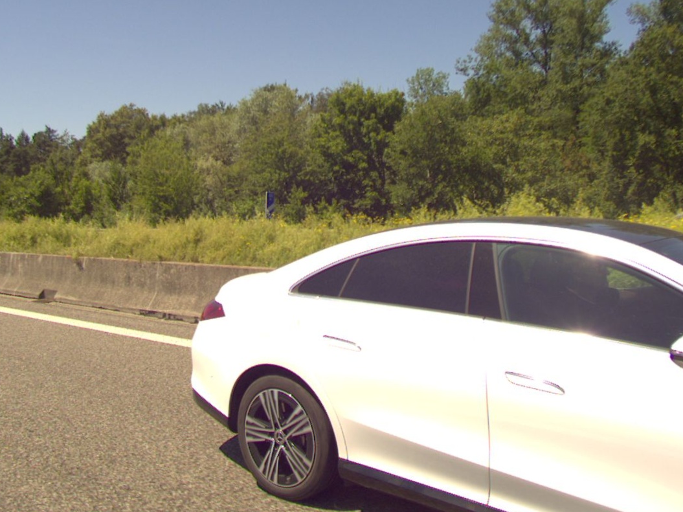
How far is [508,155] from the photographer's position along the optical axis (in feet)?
117

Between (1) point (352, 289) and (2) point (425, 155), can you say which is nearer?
(1) point (352, 289)

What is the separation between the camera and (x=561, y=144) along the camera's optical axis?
1437 inches

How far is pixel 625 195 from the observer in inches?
2381

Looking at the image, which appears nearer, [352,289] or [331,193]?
[352,289]

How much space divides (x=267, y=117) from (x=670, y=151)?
3531 centimetres

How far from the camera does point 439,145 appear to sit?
33392 mm

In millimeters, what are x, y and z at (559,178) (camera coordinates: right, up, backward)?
(11410, 3996, -35177)

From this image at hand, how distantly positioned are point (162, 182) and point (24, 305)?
33.5 metres

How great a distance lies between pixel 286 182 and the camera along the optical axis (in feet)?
127

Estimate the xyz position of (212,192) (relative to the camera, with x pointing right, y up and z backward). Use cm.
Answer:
(-1066, 504, -5203)

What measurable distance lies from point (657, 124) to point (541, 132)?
23913mm

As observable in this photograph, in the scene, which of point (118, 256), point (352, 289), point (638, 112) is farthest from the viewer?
point (638, 112)

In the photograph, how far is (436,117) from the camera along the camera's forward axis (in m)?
33.9

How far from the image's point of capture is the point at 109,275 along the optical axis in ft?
35.6

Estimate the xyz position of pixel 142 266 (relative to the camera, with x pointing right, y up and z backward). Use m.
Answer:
(-3.26, -0.17, -10.35)

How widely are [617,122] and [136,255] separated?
54.6 meters

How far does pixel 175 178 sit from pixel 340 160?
12485mm

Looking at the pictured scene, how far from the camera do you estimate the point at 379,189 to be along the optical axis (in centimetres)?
4199

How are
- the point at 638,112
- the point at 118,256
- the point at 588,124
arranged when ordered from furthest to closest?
the point at 588,124 > the point at 638,112 > the point at 118,256

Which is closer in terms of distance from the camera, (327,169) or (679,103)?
(327,169)

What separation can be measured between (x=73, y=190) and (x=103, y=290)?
52428 mm

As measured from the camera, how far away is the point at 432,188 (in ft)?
113
